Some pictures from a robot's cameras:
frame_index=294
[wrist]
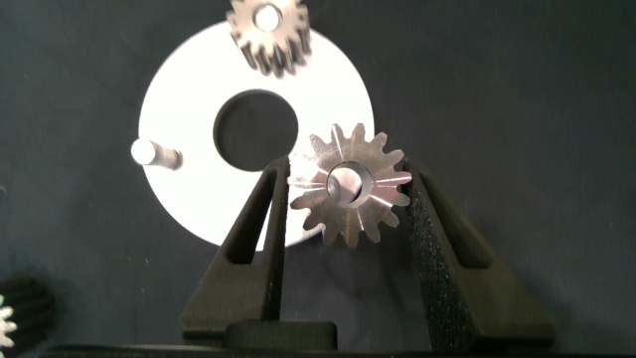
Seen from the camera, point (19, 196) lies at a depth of 19 cm.
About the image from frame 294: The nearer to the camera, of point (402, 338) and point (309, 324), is point (309, 324).
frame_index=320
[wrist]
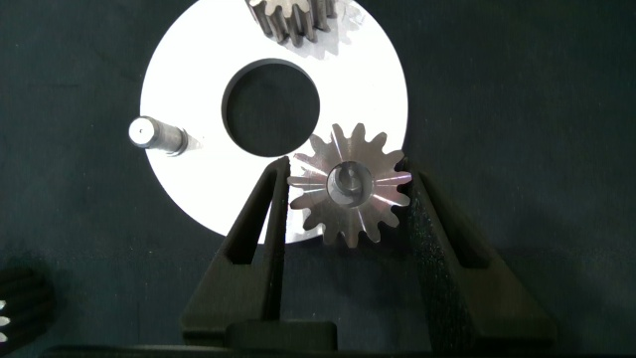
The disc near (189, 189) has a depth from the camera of 16 cm.
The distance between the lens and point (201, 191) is 16 cm.
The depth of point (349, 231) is 11 cm.
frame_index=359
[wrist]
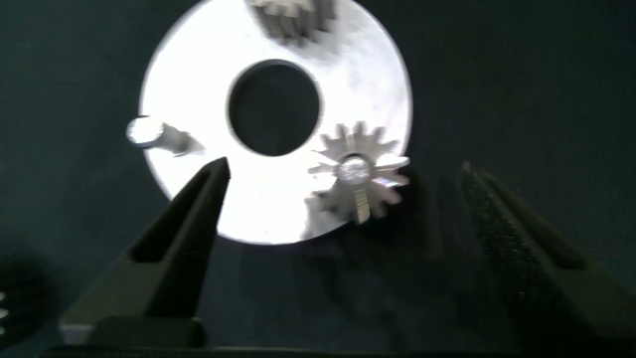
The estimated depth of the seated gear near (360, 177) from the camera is 12 cm.
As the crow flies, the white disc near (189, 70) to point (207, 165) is 8 cm.
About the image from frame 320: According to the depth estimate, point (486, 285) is 7 cm from the camera.
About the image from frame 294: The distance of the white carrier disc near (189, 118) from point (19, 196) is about 11 cm.
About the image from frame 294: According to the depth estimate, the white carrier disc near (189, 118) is 19 cm from the camera.
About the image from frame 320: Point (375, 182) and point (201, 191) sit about 10 cm from each other.
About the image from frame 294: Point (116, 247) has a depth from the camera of 19 cm.
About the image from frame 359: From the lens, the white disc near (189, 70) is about 16 cm away.
